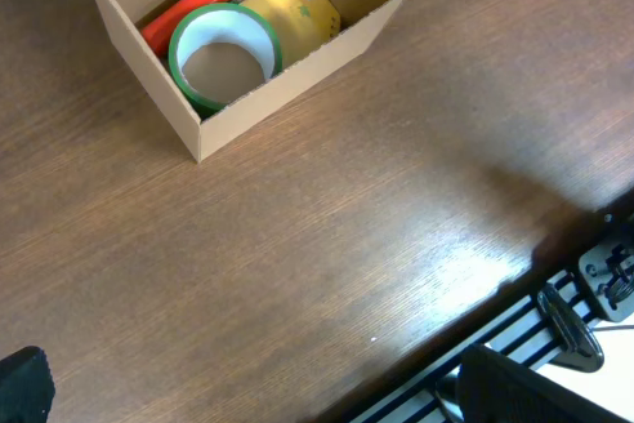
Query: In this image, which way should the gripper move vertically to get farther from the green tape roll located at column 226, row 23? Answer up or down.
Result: down
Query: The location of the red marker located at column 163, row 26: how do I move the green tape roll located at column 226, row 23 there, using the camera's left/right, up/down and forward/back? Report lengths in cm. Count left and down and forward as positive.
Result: [5.1, 0.6, -0.8]
